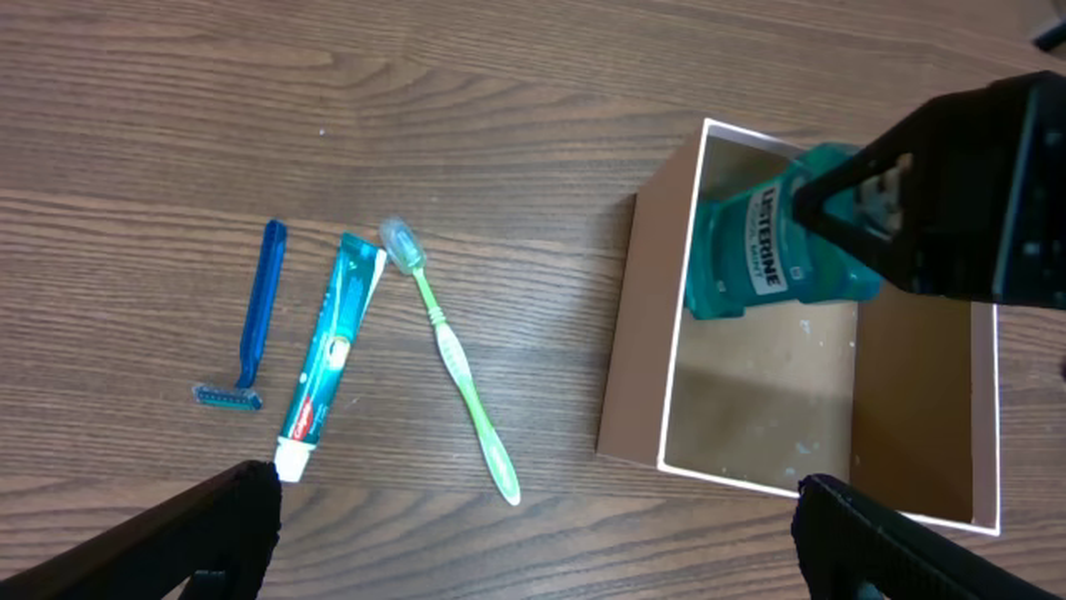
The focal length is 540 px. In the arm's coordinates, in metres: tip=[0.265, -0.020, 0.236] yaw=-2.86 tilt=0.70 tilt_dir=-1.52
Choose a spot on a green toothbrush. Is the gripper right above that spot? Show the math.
Green toothbrush: pixel (405, 250)
Going straight down, the gripper lands at: (456, 444)
Offset right in the image: about -0.036 m
Offset up in the image: about 0.113 m
Image right, in the arm's axes = (cos(yaw), sin(yaw)) = (cos(-2.86), sin(-2.86)) = (-0.961, -0.278)
Image up, in the arm's axes = (-sin(yaw), cos(yaw)) = (0.278, -0.961)
Move = offset right * image right + offset up * image up = -0.036 * (-0.961, -0.278) + 0.113 * (0.278, -0.961) = (0.066, -0.099) m
New position = tip + move = (0.265, -0.020) + (0.066, -0.099) = (0.331, -0.119) m
Length of the move = sqrt(0.066^2 + (-0.099)^2) = 0.119 m
Lined up (within 0.02 m)? 0.119 >= 0.02, so no
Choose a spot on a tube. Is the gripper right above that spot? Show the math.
Tube: pixel (360, 257)
Going straight down, the gripper lands at: (456, 444)
Offset right in the image: about -0.063 m
Offset up in the image: about 0.110 m
Image right, in the arm's axes = (cos(yaw), sin(yaw)) = (cos(-2.86), sin(-2.86)) = (-0.961, -0.278)
Image up, in the arm's axes = (-sin(yaw), cos(yaw)) = (0.278, -0.961)
Move = offset right * image right + offset up * image up = -0.063 * (-0.961, -0.278) + 0.110 * (0.278, -0.961) = (0.091, -0.088) m
New position = tip + move = (0.265, -0.020) + (0.091, -0.088) = (0.356, -0.108) m
Length of the move = sqrt(0.091^2 + (-0.088)^2) = 0.127 m
Lined up (within 0.02 m)? 0.127 >= 0.02, so no
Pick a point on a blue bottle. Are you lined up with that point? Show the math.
Blue bottle: pixel (760, 260)
Going straight down, the gripper lands at: (456, 444)
Offset right in the image: about 0.147 m
Offset up in the image: about 0.096 m
Image right, in the arm's axes = (cos(yaw), sin(yaw)) = (cos(-2.86), sin(-2.86)) = (-0.961, -0.278)
Image up, in the arm's axes = (-sin(yaw), cos(yaw)) = (0.278, -0.961)
Move = offset right * image right + offset up * image up = 0.147 * (-0.961, -0.278) + 0.096 * (0.278, -0.961) = (-0.115, -0.133) m
New position = tip + move = (0.265, -0.020) + (-0.115, -0.133) = (0.150, -0.153) m
Length of the move = sqrt((-0.115)^2 + (-0.133)^2) = 0.176 m
Lined up (within 0.02 m)? 0.176 >= 0.02, so no
